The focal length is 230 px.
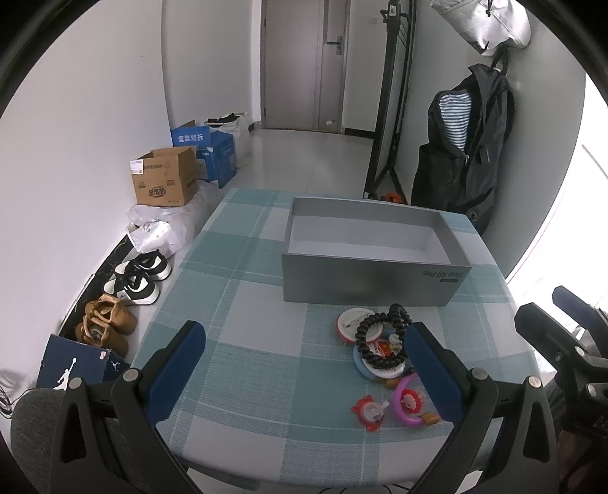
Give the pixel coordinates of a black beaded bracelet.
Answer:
[374, 334]

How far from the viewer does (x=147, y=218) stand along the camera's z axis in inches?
32.06

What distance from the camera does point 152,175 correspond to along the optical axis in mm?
759

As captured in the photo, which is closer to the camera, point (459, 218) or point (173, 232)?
point (459, 218)

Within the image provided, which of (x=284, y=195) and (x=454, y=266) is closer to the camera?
(x=454, y=266)

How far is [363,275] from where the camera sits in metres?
0.20

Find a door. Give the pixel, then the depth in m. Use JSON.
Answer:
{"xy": [304, 64], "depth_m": 1.696}

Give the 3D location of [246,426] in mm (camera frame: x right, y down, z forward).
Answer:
(-43, 125, 139)

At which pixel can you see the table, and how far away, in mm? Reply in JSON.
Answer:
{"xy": [243, 342], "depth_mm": 193}

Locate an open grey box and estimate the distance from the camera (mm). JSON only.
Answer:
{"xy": [374, 279], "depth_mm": 198}

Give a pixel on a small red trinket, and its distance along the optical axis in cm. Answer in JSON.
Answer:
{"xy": [368, 412], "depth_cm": 14.4}

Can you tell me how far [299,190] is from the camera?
1.24 m

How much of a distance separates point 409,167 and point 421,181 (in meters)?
0.72

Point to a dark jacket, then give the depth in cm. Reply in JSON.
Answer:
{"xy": [467, 152], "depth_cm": 36.0}

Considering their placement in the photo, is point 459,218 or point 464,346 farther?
point 459,218

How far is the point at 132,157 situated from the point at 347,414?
115.3 centimetres

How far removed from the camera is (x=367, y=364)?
0.553 ft

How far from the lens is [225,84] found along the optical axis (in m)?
1.39

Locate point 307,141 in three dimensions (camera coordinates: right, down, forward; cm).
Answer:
(3.7, -105.6, 191.7)

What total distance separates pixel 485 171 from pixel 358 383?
47.1cm

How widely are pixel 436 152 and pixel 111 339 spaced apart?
3.221 feet

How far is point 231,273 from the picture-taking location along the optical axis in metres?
0.25

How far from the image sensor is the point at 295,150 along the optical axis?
67.53 inches
